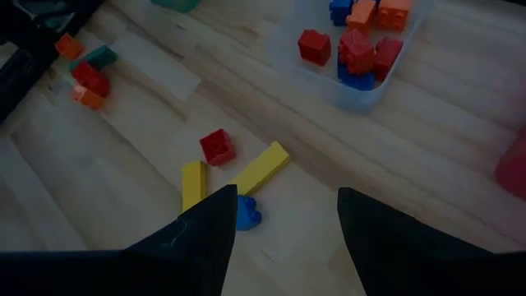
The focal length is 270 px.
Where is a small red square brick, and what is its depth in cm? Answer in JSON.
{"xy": [217, 147], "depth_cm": 31.6}
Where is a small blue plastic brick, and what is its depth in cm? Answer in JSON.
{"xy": [246, 211], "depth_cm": 26.7}
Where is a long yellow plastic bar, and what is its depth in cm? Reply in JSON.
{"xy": [259, 167], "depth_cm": 29.5}
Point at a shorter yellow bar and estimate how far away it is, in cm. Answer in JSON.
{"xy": [193, 182], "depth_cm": 31.2}
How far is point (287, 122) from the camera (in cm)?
31.7
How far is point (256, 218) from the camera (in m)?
0.273
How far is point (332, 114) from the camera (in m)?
0.304
